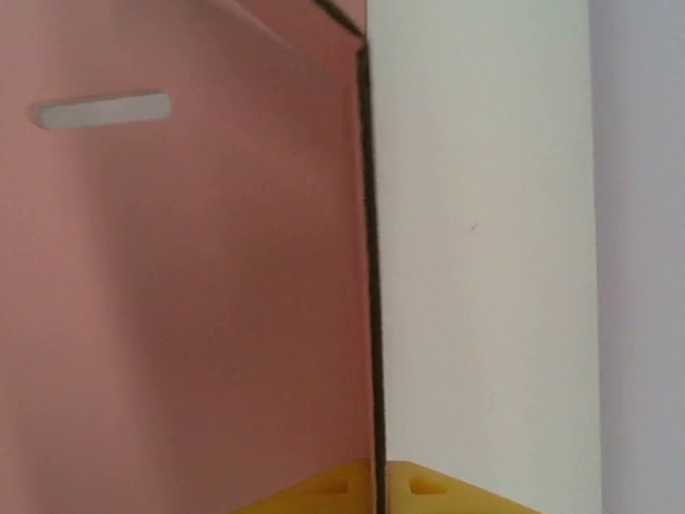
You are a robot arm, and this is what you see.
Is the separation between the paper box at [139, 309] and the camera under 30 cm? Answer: yes
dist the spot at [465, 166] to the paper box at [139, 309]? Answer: 17.1 cm
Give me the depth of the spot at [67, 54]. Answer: 14.6 cm
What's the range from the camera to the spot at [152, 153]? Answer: 16.2 cm
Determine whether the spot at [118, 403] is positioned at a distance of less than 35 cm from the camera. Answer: yes
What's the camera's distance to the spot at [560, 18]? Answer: 32.8 cm
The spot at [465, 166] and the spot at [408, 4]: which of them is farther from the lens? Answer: the spot at [465, 166]
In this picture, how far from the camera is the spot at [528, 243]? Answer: 31.4 cm
